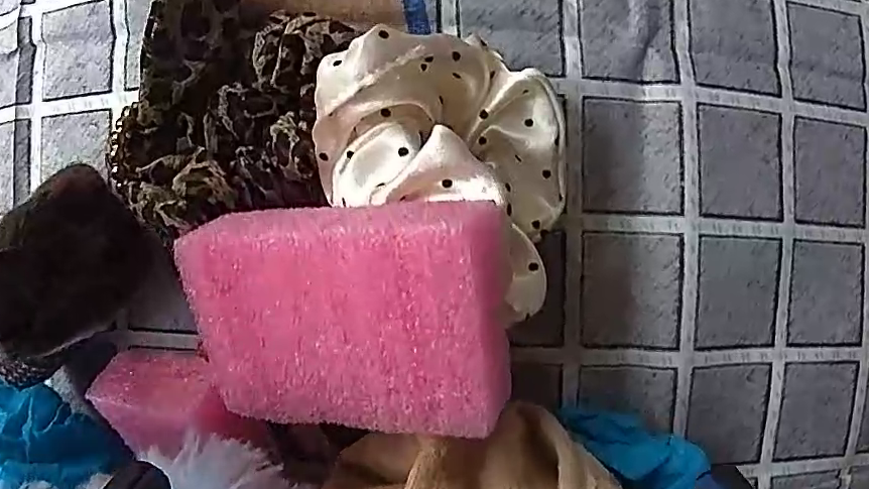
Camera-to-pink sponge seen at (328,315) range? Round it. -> 12 cm
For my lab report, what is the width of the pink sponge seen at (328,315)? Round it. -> 5 cm
